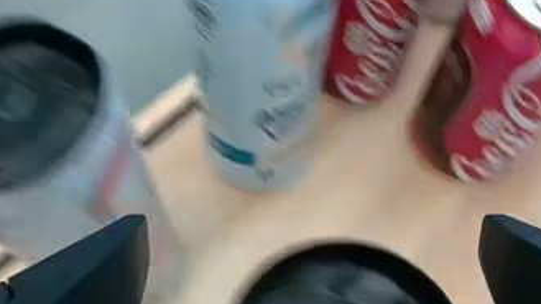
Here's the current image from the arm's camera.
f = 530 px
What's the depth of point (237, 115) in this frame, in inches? roughly 9.3 inches
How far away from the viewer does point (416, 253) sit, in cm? roughly 28.3 centimeters
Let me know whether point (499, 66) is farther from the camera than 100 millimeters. yes
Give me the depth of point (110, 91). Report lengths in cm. roughly 14.8 centimeters
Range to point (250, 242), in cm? roughly 27.9 centimeters
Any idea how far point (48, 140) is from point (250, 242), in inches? roughly 6.1 inches
